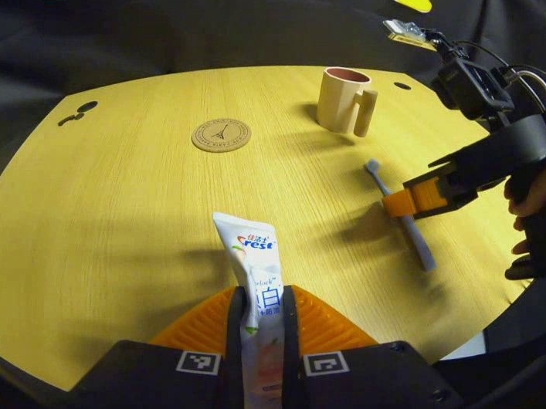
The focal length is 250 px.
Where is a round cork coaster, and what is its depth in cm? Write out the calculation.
Pixel: (222, 135)
Endpoints: (191, 135), (250, 135)
Size in the image = 250 - 191 = 59 px
True size ≈ 9.0 cm
Depth = focal length * true size / size in the image = 250 * 9.0 / 59 = 38.1 cm
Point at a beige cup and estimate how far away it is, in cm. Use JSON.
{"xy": [341, 99], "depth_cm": 33.5}
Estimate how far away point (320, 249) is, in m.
0.232
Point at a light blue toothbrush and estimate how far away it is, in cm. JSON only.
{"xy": [418, 243], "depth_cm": 22.5}
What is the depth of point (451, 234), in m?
0.237
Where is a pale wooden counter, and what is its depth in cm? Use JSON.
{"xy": [96, 207], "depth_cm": 25.3}
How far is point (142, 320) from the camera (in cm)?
16.7
